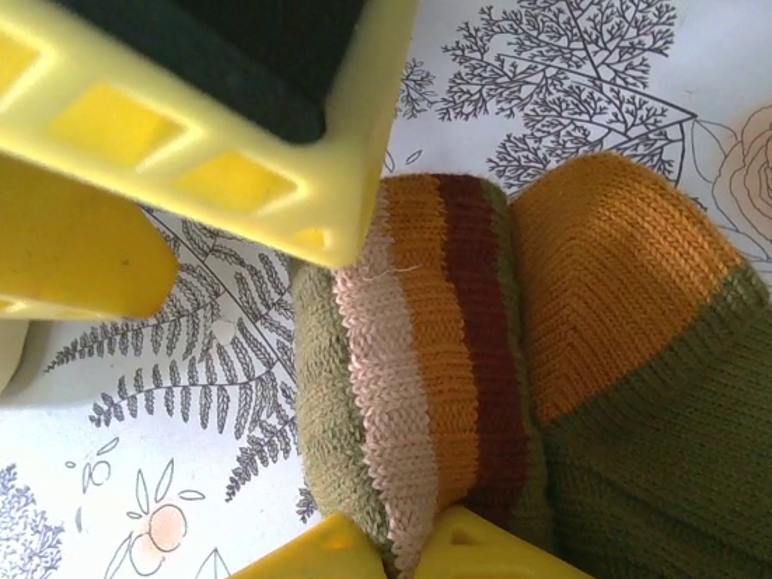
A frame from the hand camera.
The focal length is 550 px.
Operator: The gripper should point straight at the olive sock at (416, 351). How far must it move in each in-plane direction? [inches]
Robot: Right by 0.1 inches, up by 1.3 inches
Operator: Give me the depth of the olive sock at (416, 351). [inches]
Robot: 3.4 inches
